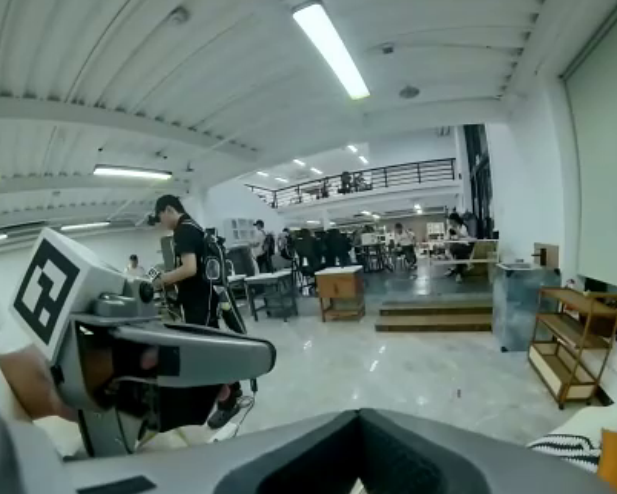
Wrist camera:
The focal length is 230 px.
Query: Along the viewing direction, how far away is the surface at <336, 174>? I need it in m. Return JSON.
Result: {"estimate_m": 4.83}
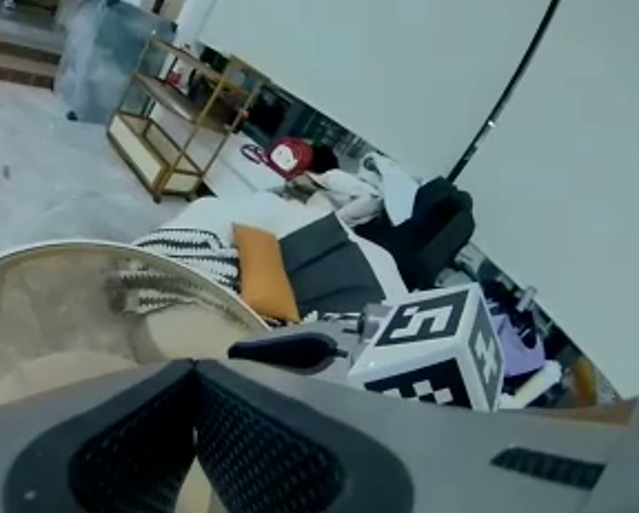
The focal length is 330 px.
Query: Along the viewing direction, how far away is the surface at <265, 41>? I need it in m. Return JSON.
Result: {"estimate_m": 1.66}
